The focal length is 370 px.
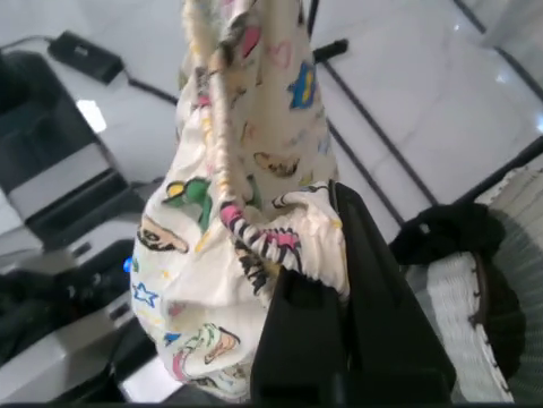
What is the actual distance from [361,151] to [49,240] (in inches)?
36.90

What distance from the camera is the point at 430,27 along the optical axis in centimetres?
144.6

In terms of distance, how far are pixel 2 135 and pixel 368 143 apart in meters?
0.980

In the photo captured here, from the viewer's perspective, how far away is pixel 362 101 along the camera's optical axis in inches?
50.40

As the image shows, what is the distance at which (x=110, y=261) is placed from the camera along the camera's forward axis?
518 millimetres

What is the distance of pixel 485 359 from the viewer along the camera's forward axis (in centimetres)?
57.7

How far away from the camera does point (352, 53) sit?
53.41 inches

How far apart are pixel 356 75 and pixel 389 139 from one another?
0.929 feet

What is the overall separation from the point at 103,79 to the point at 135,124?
0.176 metres

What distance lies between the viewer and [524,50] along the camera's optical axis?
134.3cm

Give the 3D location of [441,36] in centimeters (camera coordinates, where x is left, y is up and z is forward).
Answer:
(-69.1, 67.8, 143.3)

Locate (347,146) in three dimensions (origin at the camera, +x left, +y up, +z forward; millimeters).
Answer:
(-255, 190, 1206)

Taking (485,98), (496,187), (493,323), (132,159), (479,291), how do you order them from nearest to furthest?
(479,291)
(496,187)
(493,323)
(132,159)
(485,98)

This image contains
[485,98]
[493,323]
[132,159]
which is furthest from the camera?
[485,98]

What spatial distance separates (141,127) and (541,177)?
106.7 centimetres

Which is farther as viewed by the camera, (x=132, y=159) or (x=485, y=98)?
(x=485, y=98)

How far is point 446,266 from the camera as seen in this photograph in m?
0.669

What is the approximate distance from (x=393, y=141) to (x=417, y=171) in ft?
0.442

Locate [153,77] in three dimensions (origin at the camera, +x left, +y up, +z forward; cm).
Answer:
(38.5, 41.4, 122.7)

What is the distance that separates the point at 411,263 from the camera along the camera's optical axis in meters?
0.732

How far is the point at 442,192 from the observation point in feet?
3.850

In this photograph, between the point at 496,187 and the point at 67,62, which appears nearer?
the point at 496,187
